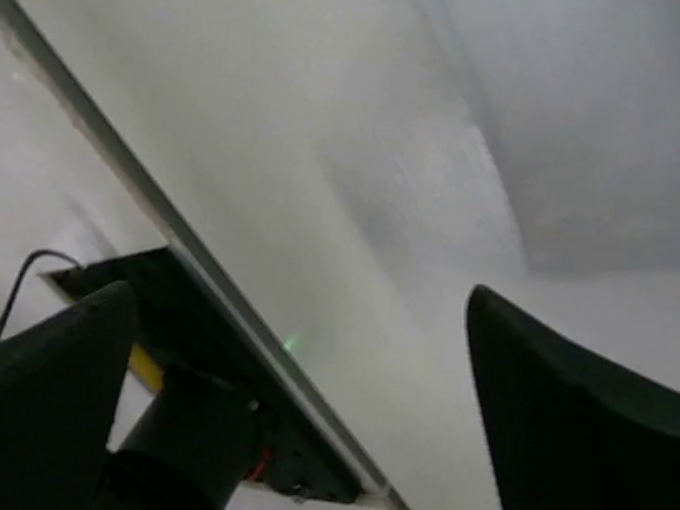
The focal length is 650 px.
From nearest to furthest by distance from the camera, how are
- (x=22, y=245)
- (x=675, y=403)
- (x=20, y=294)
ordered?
1. (x=675, y=403)
2. (x=22, y=245)
3. (x=20, y=294)

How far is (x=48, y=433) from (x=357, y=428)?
26.6 cm

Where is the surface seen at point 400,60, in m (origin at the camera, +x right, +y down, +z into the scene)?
(0.018, -0.058, 0.190)

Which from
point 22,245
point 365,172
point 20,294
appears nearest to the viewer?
point 365,172

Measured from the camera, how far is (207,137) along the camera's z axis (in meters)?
0.247

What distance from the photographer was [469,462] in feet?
1.077

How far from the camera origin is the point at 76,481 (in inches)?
4.46

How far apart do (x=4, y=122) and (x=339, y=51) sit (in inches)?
6.95

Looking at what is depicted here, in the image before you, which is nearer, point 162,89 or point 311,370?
point 162,89

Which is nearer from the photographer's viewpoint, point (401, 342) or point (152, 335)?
point (401, 342)

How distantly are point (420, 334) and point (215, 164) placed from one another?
0.360 feet

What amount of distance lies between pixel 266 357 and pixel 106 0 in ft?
0.622

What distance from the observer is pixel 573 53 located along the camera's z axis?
168mm

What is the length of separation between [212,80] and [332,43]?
2.07 inches

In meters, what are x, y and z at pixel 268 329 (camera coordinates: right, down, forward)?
(-0.036, 0.037, 0.325)

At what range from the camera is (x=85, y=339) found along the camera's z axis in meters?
0.115

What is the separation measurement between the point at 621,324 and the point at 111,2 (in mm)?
209

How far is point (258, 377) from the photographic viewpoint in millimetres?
343

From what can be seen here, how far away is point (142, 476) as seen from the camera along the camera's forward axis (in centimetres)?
30.5

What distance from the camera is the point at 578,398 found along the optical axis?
0.277 feet

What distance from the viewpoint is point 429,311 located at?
262 millimetres

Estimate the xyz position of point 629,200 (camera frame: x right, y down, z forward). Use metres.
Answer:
(0.085, -0.016, 0.191)

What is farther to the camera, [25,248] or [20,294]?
[20,294]
